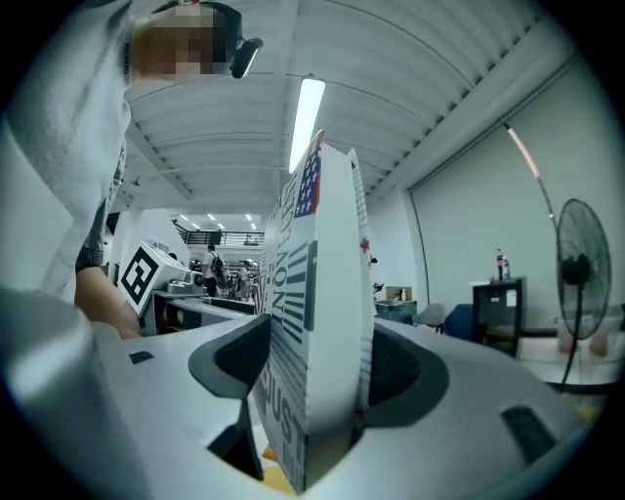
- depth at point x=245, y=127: 1.339 meters
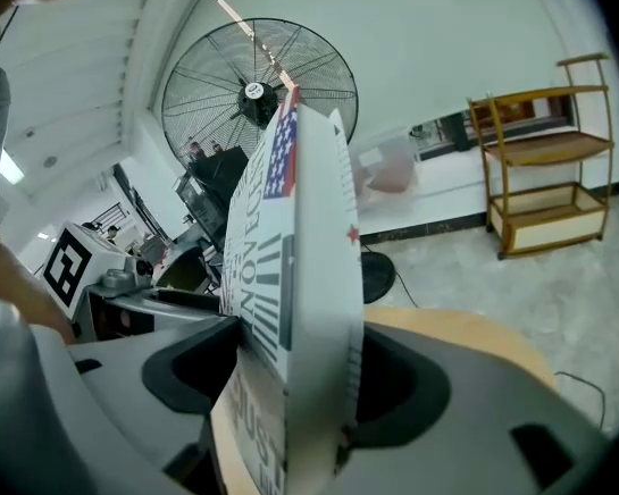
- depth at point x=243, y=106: 0.480 meters
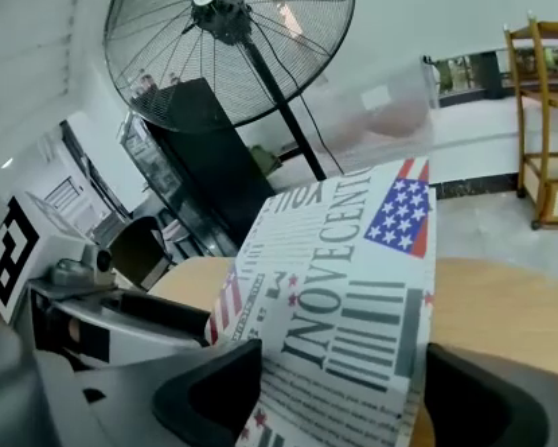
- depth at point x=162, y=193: 1.080 meters
